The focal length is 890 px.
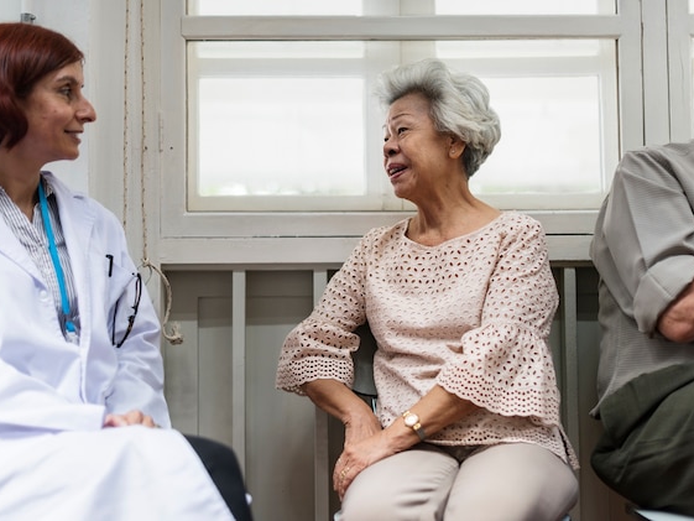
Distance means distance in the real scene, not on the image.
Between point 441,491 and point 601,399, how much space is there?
1.38 ft

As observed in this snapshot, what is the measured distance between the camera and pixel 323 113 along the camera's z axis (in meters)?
2.33

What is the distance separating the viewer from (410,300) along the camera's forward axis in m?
1.94

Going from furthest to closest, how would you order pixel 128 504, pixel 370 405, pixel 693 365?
pixel 370 405
pixel 693 365
pixel 128 504

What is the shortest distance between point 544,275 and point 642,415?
14.9 inches

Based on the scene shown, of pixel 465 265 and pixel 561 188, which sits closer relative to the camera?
pixel 465 265

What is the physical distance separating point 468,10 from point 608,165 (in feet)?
1.79

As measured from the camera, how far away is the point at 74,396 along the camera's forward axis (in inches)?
59.9

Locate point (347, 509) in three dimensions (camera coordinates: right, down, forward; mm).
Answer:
(0, 447, 1604)

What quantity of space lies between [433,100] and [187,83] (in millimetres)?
675

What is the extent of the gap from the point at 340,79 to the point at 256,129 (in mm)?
254

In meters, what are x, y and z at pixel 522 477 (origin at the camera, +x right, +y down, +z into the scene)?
(0.31, 0.39, 1.59)

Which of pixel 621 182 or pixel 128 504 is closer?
pixel 128 504

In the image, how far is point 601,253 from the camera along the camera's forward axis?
6.35 ft

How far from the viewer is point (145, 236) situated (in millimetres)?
2226

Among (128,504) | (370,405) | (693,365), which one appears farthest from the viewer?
(370,405)

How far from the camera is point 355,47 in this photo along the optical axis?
2.31 m

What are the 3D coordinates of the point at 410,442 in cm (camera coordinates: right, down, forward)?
(12, 36, 175)

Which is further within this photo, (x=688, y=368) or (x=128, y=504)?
(x=688, y=368)

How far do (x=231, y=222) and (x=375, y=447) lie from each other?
770 millimetres

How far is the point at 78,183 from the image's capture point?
2055mm

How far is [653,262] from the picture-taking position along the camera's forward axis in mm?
1729

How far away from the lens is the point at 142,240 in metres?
2.22
